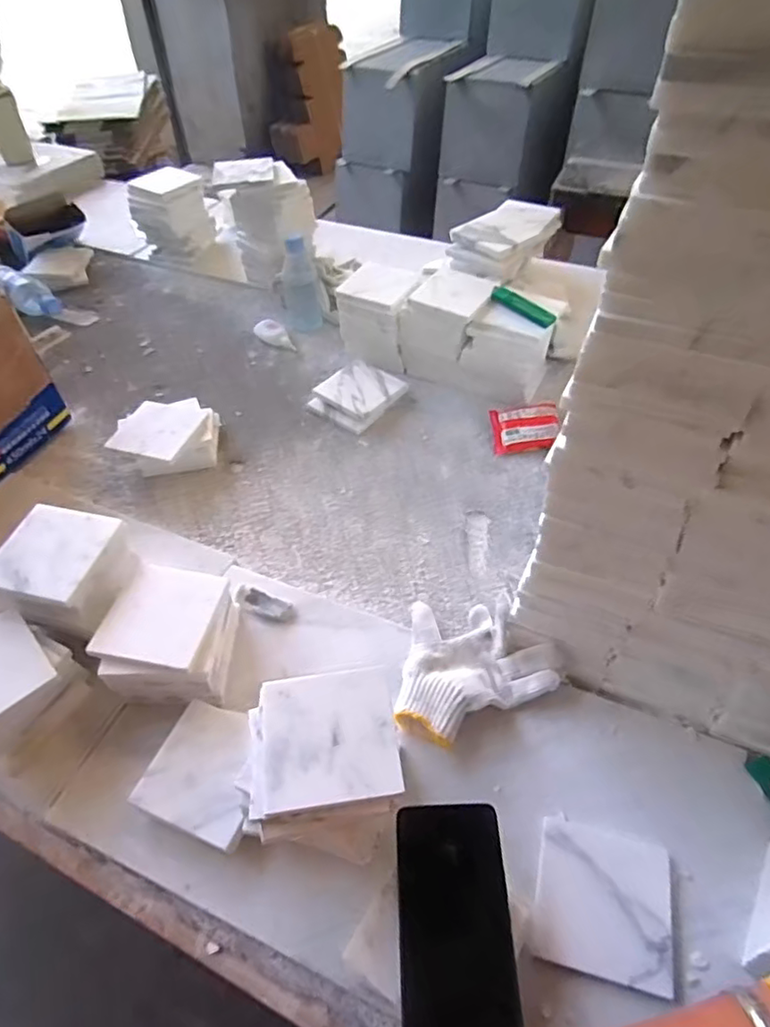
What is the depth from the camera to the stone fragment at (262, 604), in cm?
68.1
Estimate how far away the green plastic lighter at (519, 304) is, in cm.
85.0
